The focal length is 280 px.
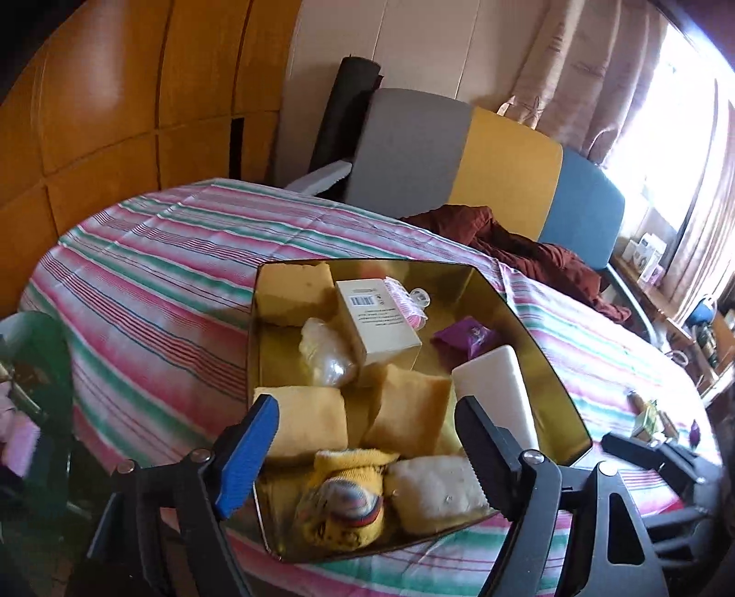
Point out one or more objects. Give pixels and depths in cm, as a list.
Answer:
- table [152,275]: 31.3 cm
- gold box [545,398]: 24.5 cm

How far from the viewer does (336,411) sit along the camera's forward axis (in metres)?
0.193

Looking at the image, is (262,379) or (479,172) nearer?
(262,379)

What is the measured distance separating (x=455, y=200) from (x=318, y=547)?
1.036m

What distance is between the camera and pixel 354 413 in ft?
0.762

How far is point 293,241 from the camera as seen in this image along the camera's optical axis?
424 millimetres

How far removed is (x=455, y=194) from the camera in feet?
2.974

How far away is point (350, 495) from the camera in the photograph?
0.131 metres

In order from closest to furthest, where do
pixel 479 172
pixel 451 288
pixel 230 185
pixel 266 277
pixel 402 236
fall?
pixel 266 277 < pixel 451 288 < pixel 402 236 < pixel 230 185 < pixel 479 172

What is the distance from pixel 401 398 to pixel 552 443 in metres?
0.181

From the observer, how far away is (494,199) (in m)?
0.874

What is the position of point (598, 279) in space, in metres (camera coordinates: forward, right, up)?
(0.565, 0.630, 0.114)

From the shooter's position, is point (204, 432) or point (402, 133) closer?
point (204, 432)

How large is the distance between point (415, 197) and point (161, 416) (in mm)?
1000

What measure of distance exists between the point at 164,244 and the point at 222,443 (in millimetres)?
441

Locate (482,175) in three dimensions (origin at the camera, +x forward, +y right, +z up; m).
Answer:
(0.847, 0.415, 0.519)

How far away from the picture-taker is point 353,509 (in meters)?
0.127

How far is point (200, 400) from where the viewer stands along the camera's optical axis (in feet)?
0.688
